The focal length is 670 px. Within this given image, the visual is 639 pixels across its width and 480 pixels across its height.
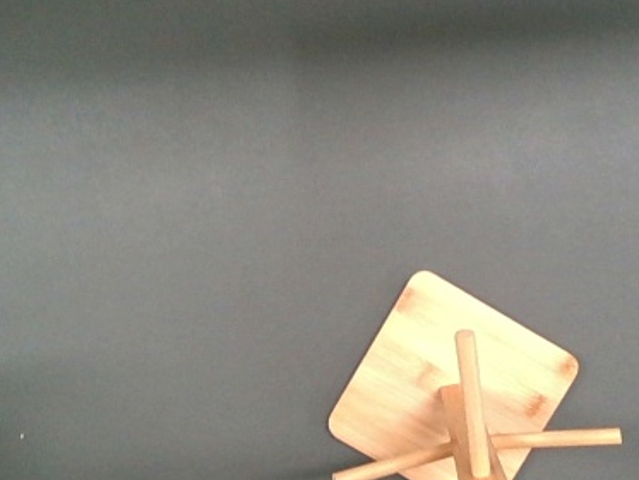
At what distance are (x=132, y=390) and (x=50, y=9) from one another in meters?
0.335

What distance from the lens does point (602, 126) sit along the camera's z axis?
1.769 ft

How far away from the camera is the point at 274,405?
572 millimetres

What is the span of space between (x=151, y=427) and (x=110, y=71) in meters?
0.310

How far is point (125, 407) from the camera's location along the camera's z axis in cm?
58.9

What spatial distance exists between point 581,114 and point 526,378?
0.738 feet

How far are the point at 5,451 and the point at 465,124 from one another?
494 mm

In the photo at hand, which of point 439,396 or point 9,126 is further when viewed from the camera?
point 9,126

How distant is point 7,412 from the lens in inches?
23.73

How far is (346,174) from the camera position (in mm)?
566

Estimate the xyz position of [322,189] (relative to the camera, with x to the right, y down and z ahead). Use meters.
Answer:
(0.004, -0.042, 0.569)

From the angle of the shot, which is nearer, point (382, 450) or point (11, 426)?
point (382, 450)

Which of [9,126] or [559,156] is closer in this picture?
[559,156]

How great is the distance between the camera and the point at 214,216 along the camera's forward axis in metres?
0.581

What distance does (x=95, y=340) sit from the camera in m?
0.593

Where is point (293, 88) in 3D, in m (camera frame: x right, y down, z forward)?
(-0.020, -0.127, 0.573)

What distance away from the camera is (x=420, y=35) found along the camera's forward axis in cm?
56.0

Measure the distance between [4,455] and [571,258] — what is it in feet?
1.726

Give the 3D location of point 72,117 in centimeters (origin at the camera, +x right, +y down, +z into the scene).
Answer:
(-21.1, -10.4, 59.8)

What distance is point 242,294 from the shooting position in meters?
0.577

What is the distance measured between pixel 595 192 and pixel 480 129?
110 millimetres
